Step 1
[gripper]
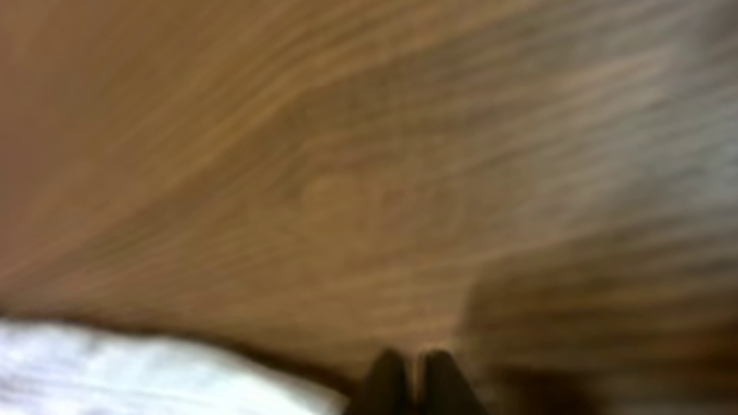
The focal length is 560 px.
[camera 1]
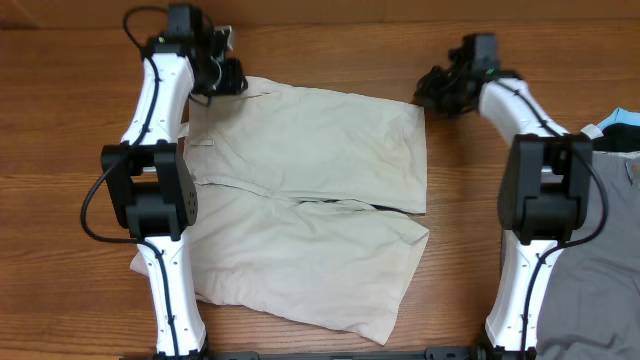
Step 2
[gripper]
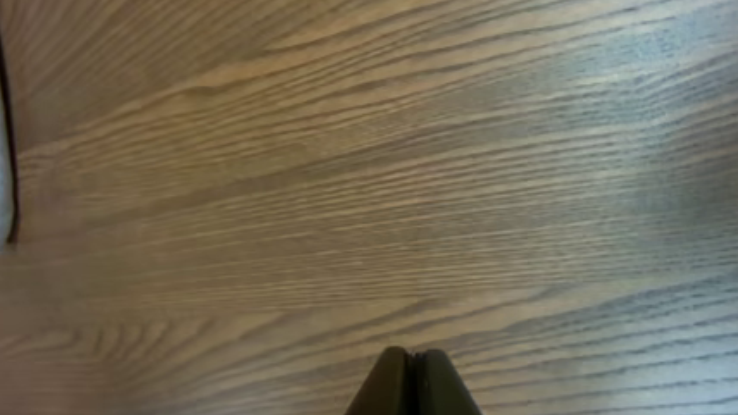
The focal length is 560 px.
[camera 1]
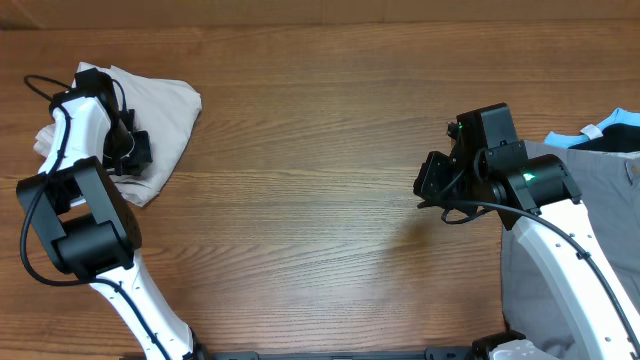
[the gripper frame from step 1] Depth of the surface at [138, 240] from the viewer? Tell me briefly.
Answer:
21.1 centimeters.
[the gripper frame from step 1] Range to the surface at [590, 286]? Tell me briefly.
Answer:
The surface at [590, 286] sits about 10.5 centimeters away.
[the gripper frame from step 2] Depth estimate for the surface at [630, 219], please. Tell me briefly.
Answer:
It's roughly 24.9 centimeters from the lens.
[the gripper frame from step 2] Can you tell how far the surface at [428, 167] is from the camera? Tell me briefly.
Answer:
Close to 29.7 centimeters.
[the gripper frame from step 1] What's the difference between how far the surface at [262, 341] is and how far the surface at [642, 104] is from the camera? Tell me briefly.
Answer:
By about 8.2 centimeters.
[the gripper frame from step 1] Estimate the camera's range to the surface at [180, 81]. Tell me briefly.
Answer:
I'd estimate 17.7 centimeters.
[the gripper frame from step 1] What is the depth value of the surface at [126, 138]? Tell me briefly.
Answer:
It's roughly 20.3 centimeters from the lens.
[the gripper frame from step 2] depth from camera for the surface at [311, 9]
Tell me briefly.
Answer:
The surface at [311, 9] sits about 31.0 centimeters away.
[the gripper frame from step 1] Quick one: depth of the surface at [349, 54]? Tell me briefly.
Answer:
About 13.2 centimeters.
